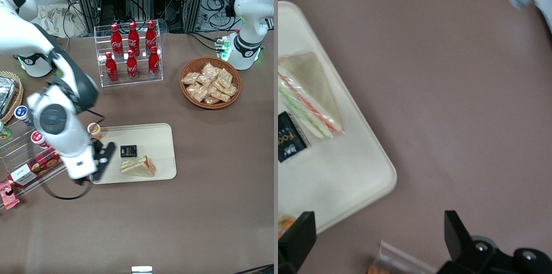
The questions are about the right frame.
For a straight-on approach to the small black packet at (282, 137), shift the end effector 18.1 cm to the left and 2.6 cm up.
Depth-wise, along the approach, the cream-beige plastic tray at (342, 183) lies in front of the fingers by 24.1 cm.
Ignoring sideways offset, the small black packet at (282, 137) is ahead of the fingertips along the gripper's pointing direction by 21.5 cm.
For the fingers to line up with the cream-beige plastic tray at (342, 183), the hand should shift 8.9 cm to the left.
